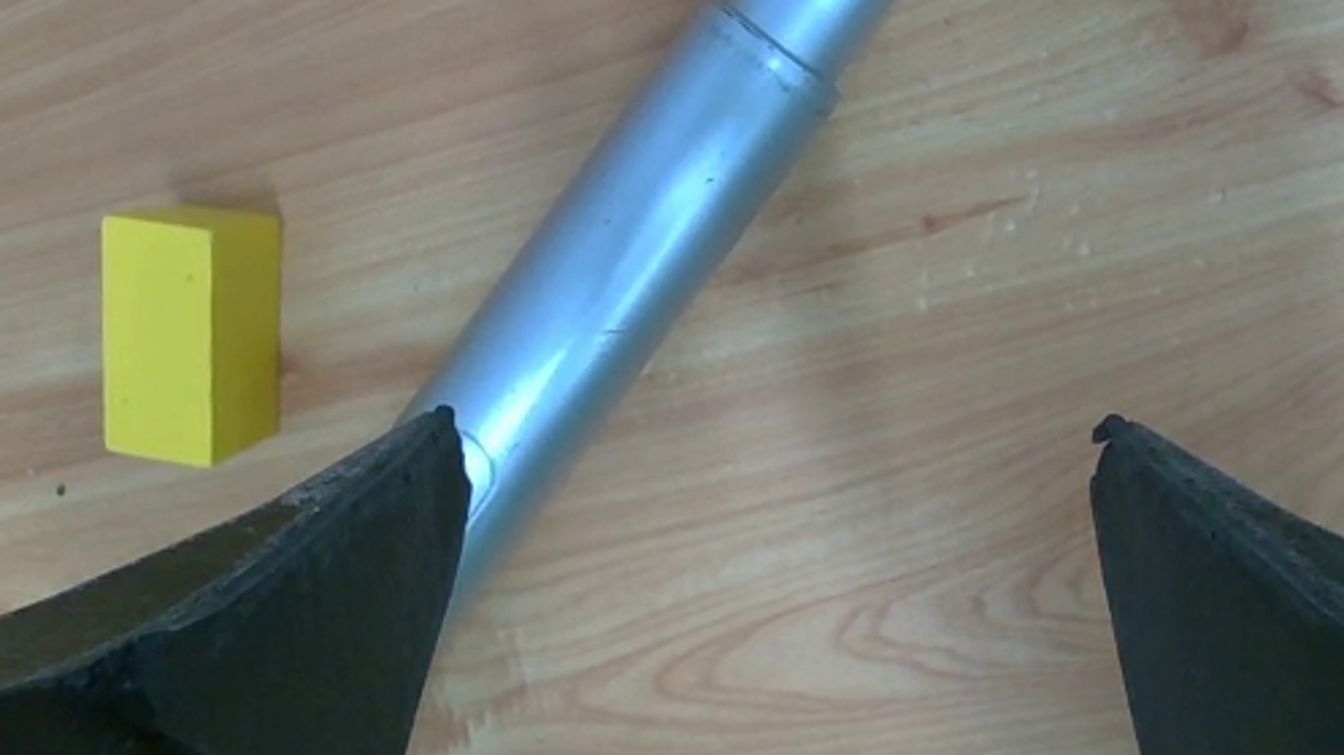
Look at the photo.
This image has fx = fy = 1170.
Please, the length of the yellow block? [cm]
Answer: 5.3 centimeters
distance camera the silver metal tube
[cm]
Answer: 21.1 centimeters
